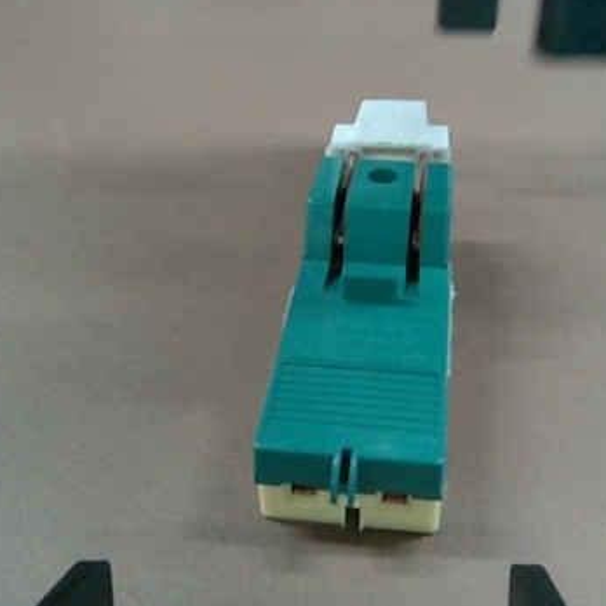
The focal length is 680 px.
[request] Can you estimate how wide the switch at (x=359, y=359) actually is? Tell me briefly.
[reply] roughly 43 millimetres
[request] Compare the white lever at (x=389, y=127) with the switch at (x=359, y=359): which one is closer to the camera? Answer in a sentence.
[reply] It's the switch.
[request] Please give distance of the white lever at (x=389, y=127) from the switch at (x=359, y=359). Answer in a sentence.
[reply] The distance is about 89 millimetres.
